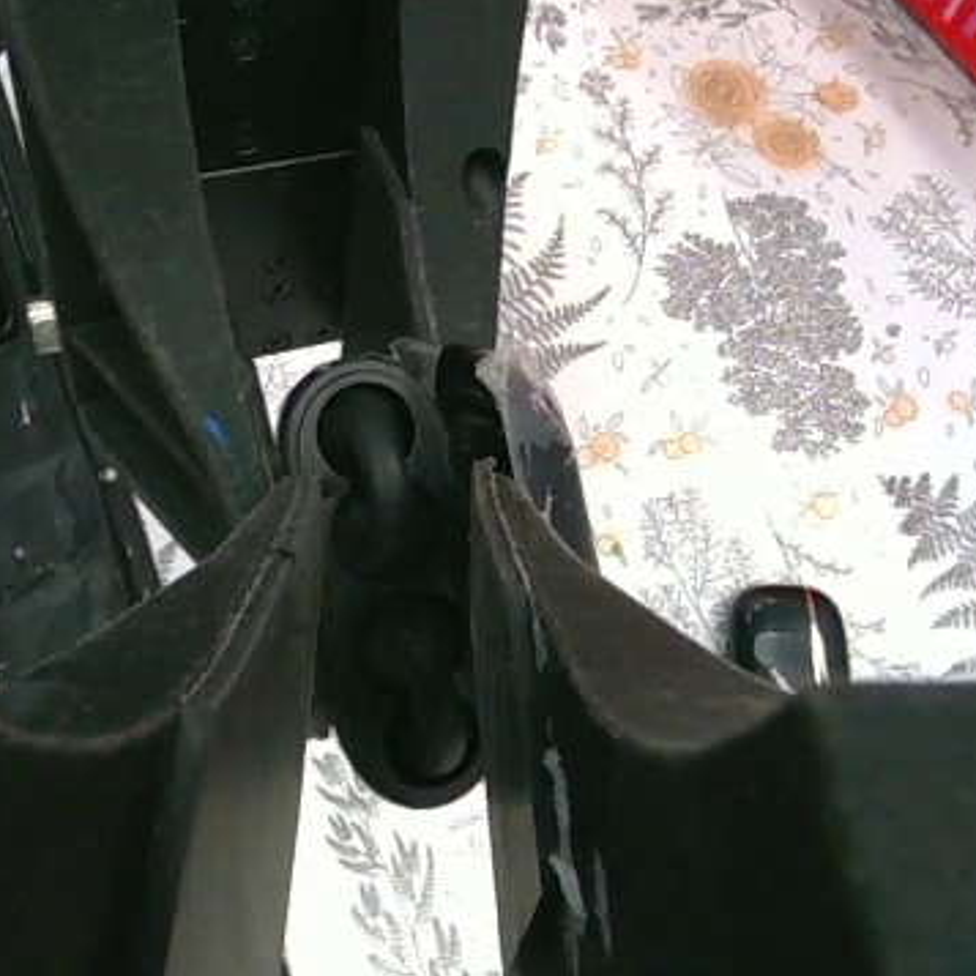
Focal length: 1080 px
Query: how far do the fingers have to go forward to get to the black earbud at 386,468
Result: 0.8 centimetres
